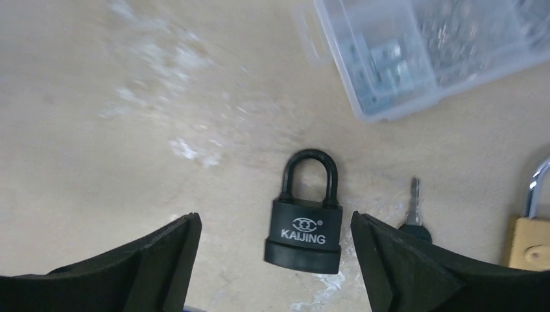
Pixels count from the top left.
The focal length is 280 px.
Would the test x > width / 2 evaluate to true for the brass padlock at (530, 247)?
yes
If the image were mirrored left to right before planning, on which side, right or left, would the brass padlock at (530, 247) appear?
left
